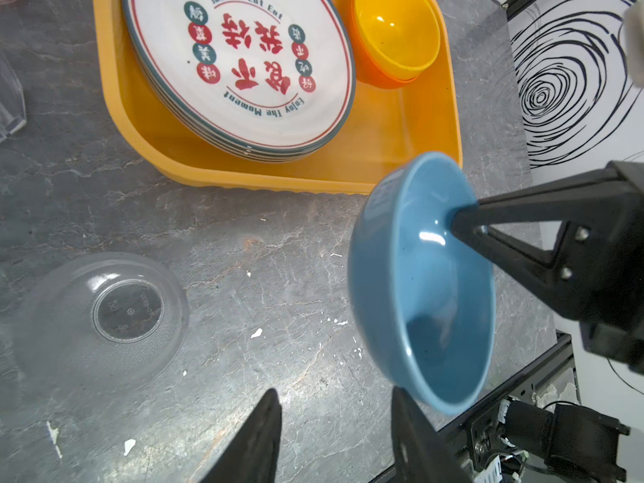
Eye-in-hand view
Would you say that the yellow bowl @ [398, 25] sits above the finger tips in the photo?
Yes
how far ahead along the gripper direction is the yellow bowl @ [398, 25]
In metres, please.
0.354 m
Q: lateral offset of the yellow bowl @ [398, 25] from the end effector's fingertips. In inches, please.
Right 3.2 in
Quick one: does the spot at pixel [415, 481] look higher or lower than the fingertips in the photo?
Lower
